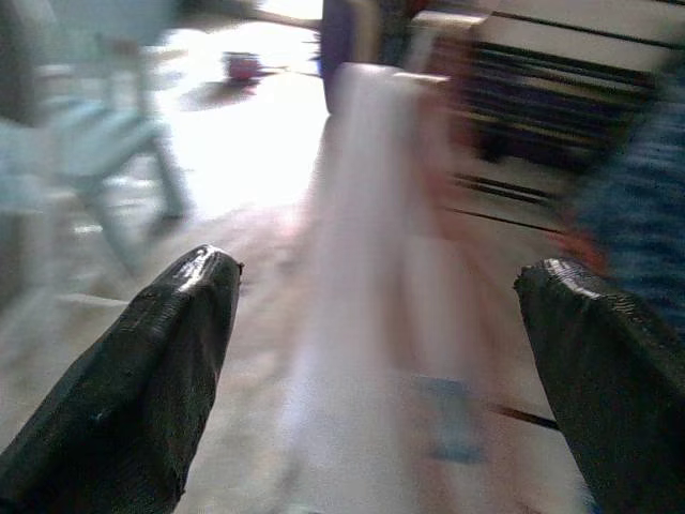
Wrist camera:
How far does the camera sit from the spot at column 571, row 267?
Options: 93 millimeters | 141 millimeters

93 millimeters

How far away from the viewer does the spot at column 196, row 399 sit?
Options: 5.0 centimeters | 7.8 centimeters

7.8 centimeters

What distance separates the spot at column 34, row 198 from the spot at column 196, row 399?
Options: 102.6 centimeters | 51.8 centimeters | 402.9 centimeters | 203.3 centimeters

51.8 centimeters

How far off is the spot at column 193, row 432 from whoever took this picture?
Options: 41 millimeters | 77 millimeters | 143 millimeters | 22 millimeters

77 millimeters

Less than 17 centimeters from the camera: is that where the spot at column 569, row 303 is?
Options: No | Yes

Yes

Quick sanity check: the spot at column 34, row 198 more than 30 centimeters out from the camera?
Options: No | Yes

Yes

